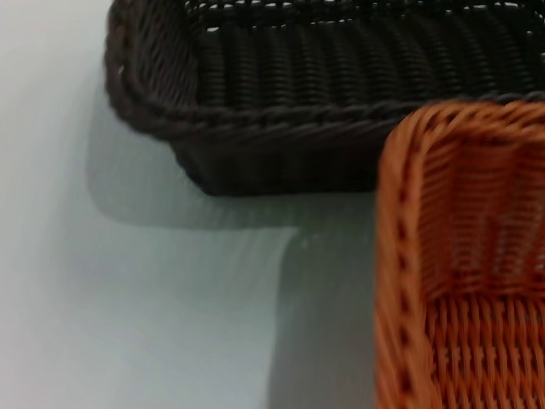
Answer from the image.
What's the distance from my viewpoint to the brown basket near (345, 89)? 46.2 cm
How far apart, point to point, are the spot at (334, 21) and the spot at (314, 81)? 8.4 cm
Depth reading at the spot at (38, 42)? 51.8 cm
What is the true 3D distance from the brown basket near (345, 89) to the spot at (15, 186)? 24.8 cm
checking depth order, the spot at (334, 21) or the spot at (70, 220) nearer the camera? the spot at (70, 220)
